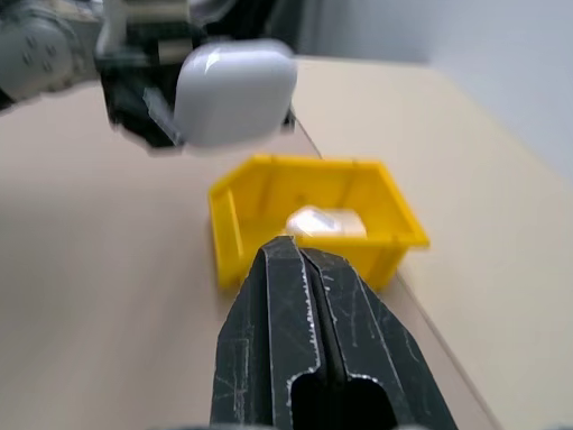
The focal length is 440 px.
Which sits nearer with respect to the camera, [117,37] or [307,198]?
[117,37]

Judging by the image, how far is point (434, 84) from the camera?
3.045 feet

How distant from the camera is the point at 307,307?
0.067 m

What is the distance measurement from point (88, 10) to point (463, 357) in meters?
0.407

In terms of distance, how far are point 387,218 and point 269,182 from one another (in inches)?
4.63

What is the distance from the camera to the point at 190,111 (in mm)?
172

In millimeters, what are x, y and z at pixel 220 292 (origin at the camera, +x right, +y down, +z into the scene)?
(-57, 66, 374)

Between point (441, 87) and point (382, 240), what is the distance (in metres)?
0.667

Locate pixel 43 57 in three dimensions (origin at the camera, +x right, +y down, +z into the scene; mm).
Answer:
(-163, -106, 290)

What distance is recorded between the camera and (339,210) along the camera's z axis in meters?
0.472

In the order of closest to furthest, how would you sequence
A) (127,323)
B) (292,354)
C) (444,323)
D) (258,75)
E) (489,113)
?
(292,354), (258,75), (127,323), (444,323), (489,113)

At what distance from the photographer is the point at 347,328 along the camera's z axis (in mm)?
65

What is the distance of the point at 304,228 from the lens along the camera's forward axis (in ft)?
1.329

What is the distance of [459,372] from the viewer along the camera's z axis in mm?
385

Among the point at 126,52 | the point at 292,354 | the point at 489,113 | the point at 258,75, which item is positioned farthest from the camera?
the point at 489,113

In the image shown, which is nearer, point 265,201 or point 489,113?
point 265,201

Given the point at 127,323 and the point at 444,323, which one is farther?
the point at 444,323

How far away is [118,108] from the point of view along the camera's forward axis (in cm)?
22.8

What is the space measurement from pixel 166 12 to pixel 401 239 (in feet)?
0.835

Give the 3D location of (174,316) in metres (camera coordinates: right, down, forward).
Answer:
(-0.089, 0.080, 0.344)

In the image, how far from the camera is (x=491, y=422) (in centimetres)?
35.6

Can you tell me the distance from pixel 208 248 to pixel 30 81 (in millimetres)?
195

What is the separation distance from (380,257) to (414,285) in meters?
0.081
